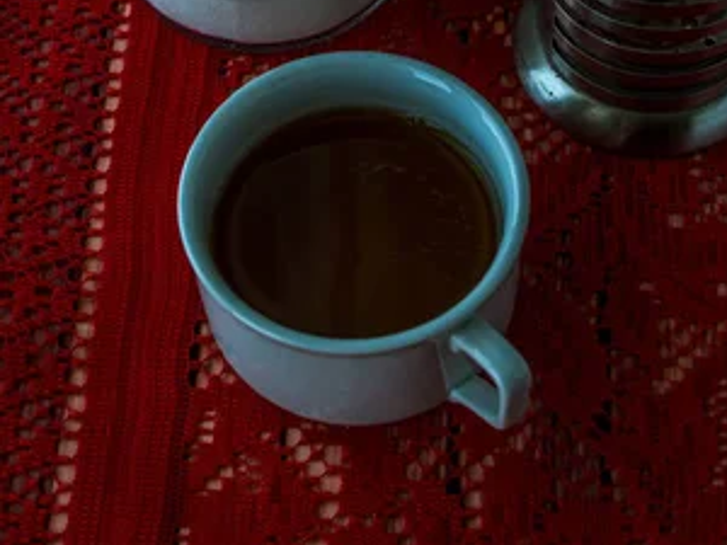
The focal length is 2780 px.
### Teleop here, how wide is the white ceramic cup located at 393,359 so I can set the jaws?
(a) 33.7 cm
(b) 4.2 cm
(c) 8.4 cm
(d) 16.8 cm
c

